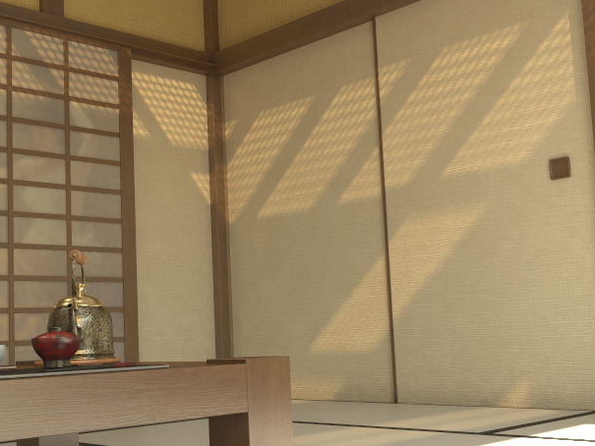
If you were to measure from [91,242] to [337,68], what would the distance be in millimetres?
1830

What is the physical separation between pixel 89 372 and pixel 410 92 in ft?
12.0

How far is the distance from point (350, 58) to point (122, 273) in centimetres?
190

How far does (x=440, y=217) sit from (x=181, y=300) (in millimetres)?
1874

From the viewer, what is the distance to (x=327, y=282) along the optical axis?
533cm

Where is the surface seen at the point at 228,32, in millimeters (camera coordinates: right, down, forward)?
(-481, -1323, 6069)

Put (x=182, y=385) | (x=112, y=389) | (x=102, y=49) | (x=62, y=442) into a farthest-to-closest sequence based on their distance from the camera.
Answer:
(x=102, y=49)
(x=62, y=442)
(x=182, y=385)
(x=112, y=389)

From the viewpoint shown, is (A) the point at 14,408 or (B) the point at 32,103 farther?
(B) the point at 32,103

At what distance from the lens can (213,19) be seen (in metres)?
6.13

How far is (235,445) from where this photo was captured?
5.99 feet

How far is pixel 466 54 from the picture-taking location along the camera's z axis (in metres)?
4.71

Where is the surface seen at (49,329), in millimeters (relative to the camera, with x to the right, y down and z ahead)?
(-503, 217, 1741)

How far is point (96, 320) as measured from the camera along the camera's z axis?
2182 mm

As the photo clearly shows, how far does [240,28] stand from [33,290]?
2338 millimetres

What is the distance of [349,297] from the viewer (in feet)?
17.1

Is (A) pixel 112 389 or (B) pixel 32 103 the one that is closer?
(A) pixel 112 389

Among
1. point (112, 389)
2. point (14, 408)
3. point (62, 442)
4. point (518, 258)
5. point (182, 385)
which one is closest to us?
point (14, 408)

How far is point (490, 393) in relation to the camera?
4.49m

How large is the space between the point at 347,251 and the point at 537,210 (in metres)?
1.25

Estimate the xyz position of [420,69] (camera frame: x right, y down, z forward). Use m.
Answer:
(0.68, -0.86, 4.92)

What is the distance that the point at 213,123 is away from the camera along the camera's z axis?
237 inches

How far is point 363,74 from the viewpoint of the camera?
524cm

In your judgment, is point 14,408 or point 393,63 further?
point 393,63
